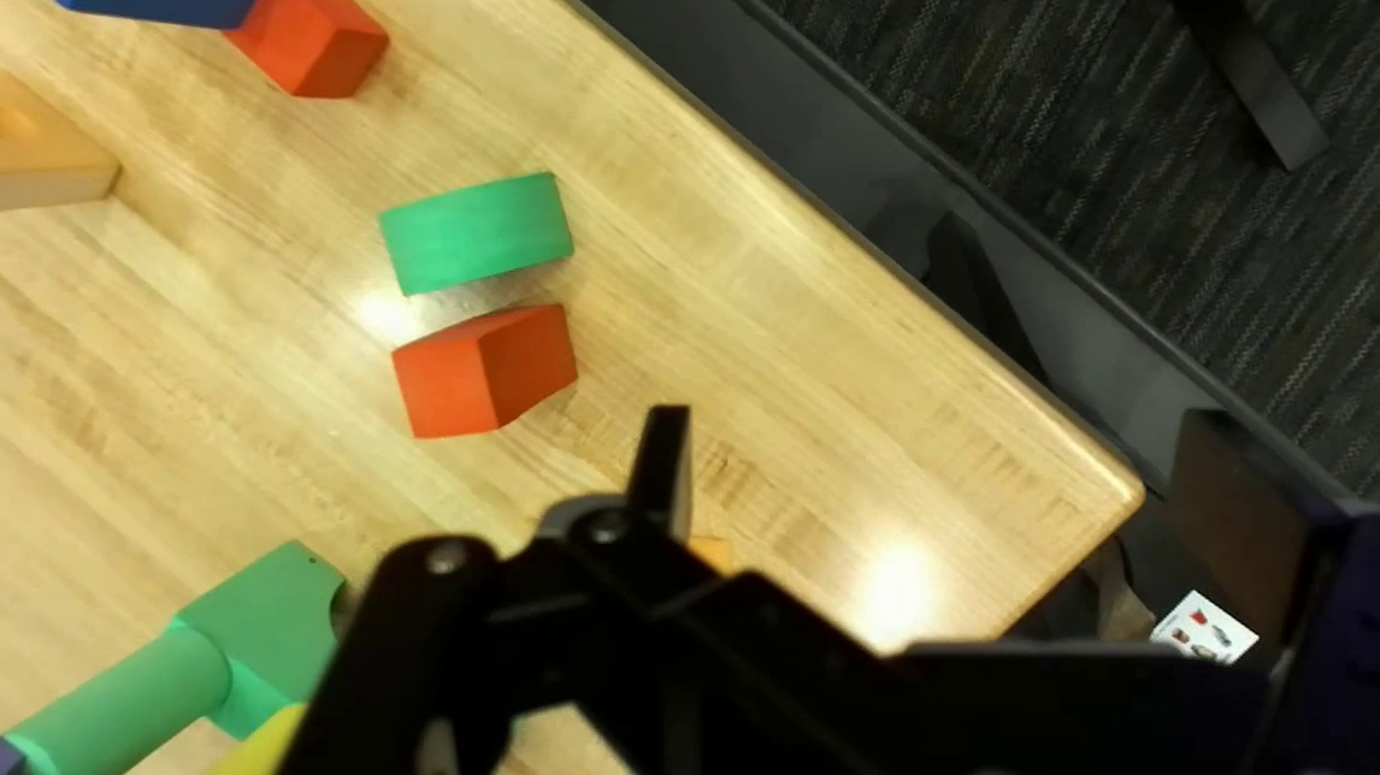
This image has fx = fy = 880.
(1) Do you know how wide the green half-round block at pixel (478, 231) is? Roughly is fine.
Solution: 4 centimetres
(2) How far does the green half-round block at pixel (478, 231) lie from the point of view of this shot? Roughly is fine.
Solution: 36 centimetres
(3) Estimate the actual length of the green half-round block at pixel (478, 231). Roughly is fine.
Solution: 7 centimetres
(4) What distance separates the red block at pixel (307, 36) from the green half-round block at pixel (478, 231)? Roughly is fine.
Solution: 10 centimetres
